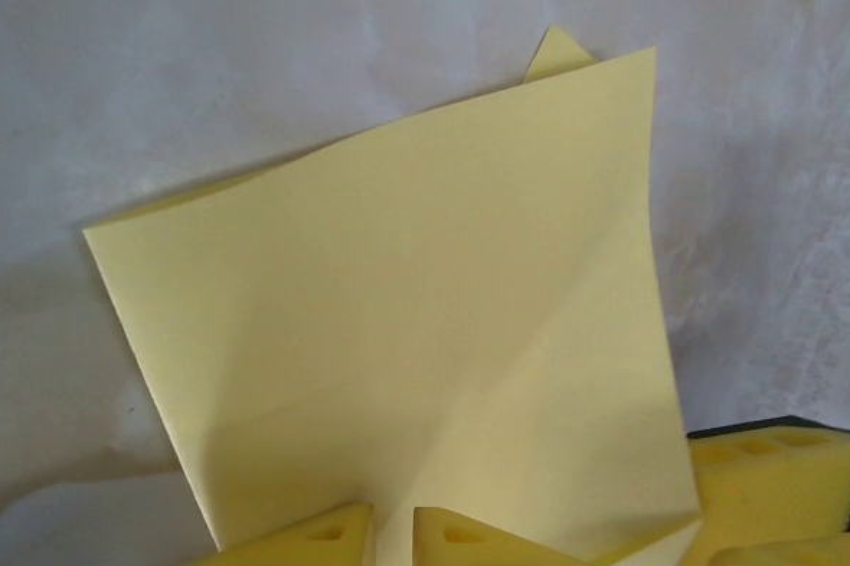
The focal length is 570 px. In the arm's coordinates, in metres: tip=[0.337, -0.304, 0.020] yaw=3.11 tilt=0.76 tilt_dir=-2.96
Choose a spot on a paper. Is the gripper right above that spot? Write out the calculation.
Paper: at (409, 319)
Going straight down, the gripper lands at: (391, 532)
Offset right in the picture ≈ 0.003 m
Offset up in the picture ≈ 0.036 m
Picture right, in the arm's axes = (cos(yaw), sin(yaw)) = (cos(3.11), sin(3.11)) = (-1.000, 0.032)
Picture up, in the arm's axes = (-sin(yaw), cos(yaw)) = (-0.032, -1.000)
Move = offset right * picture right + offset up * picture up = 0.003 * (-1.000, 0.032) + 0.036 * (-0.032, -1.000) = (-0.004, -0.036) m
Target = tip + move = (0.337, -0.304) + (-0.004, -0.036) = (0.333, -0.340) m
Distance to move = sqrt((-0.004)^2 + (-0.036)^2) = 0.036 m
Lined up (within 0.02 m)? 0.036 >= 0.02, so no
